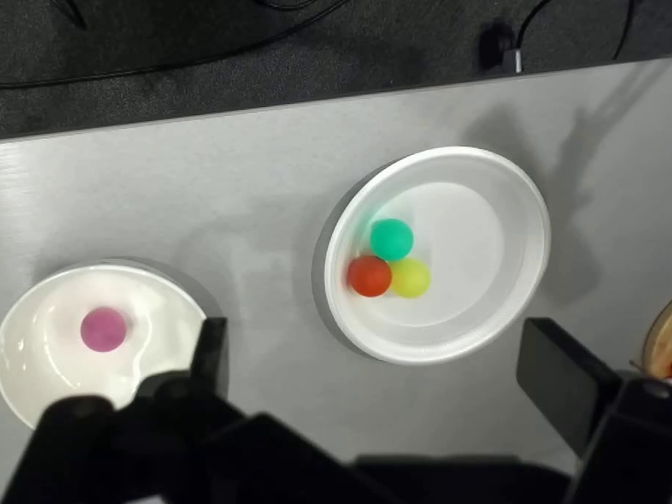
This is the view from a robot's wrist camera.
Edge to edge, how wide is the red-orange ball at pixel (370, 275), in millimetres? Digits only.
42

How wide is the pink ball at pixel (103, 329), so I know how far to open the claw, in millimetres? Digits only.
40

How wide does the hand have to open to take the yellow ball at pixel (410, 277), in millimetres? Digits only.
34

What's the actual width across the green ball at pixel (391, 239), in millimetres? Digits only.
40

